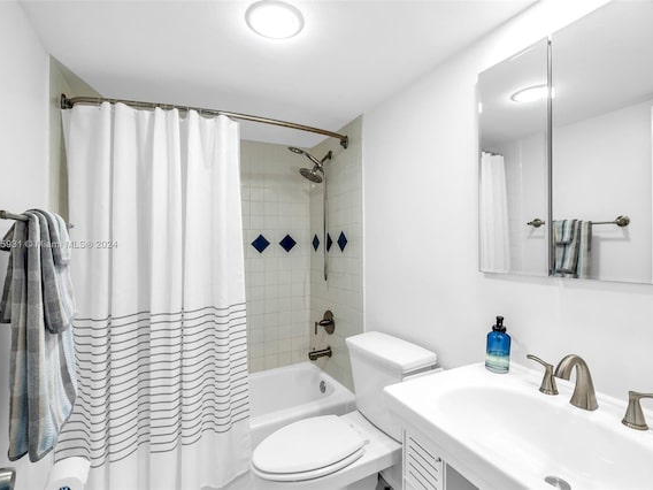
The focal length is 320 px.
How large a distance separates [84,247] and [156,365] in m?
0.63

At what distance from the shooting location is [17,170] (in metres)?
1.16

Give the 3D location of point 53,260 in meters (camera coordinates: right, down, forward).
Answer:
(-0.83, 0.05, 1.02)

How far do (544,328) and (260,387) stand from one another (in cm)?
205

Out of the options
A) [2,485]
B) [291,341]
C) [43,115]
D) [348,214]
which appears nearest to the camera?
[2,485]

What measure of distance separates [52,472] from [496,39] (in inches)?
80.5

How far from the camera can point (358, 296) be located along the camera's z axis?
212 centimetres

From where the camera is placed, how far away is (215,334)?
1678 mm

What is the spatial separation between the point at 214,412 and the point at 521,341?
147 cm

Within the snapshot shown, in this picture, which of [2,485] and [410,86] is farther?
[410,86]

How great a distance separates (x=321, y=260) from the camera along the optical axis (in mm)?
2656

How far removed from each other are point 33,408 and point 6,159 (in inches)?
30.8

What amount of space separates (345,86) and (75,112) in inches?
50.7

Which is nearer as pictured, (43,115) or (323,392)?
(43,115)

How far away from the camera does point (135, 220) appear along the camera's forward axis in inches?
61.6

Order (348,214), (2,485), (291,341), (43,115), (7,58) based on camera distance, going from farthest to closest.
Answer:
(291,341) > (348,214) > (43,115) > (7,58) > (2,485)

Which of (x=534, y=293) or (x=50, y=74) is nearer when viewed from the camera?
(x=534, y=293)

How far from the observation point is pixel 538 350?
43.5 inches

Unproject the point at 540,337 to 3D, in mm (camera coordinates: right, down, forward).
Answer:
(746, 321, 1096)

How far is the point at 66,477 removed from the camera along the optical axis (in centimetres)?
90

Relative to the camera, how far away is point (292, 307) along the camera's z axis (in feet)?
9.03

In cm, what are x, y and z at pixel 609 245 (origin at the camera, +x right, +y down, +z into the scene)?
(83, 0, 92)

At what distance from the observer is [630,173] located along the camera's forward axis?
878 mm
